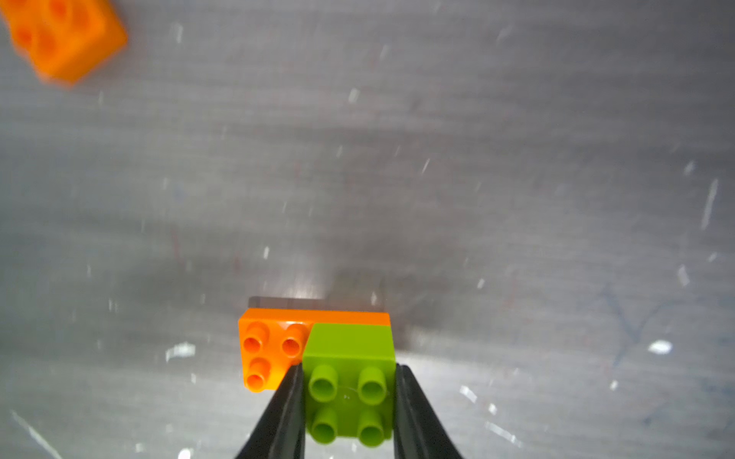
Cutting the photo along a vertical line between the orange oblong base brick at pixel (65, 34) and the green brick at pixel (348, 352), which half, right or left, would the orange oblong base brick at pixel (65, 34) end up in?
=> Left
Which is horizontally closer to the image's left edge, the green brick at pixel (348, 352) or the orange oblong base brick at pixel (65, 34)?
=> The orange oblong base brick
